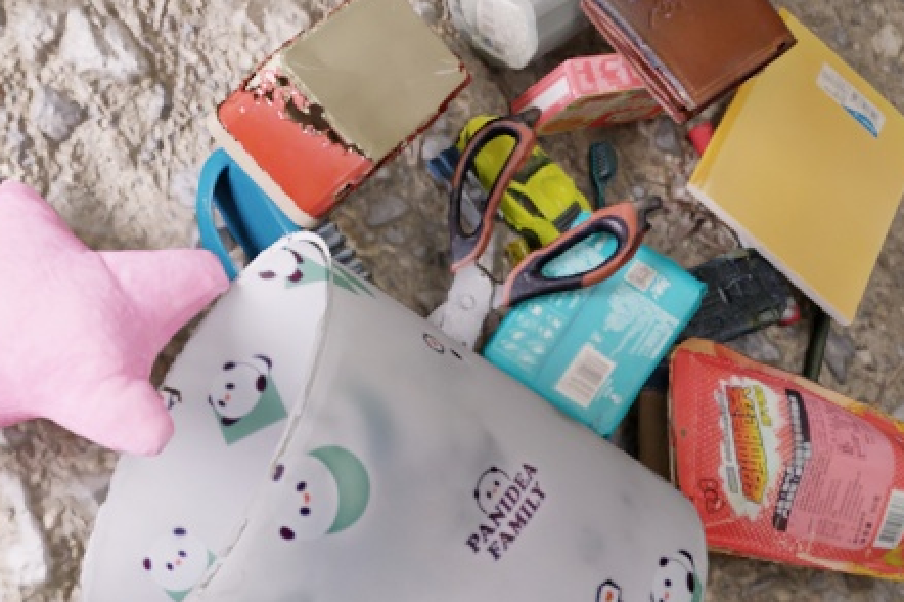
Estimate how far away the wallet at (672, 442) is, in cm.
115.9
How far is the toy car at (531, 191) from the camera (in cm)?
116.2
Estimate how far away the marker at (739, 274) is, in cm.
125.0
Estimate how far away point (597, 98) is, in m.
1.187
